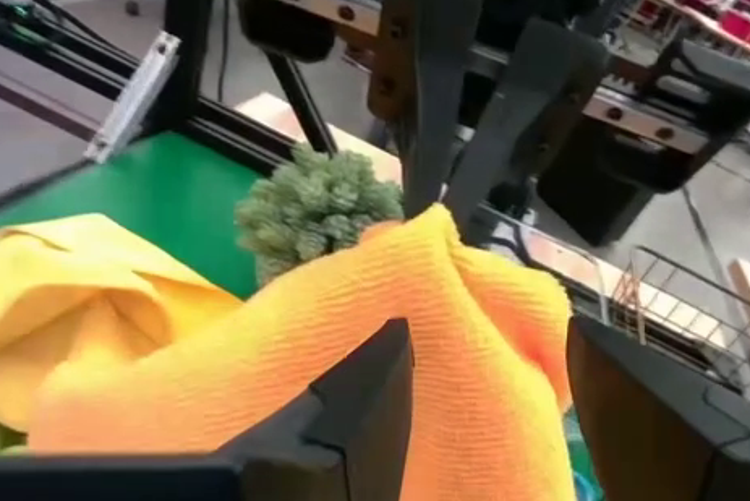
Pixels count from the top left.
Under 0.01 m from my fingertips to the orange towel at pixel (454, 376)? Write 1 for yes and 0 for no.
0
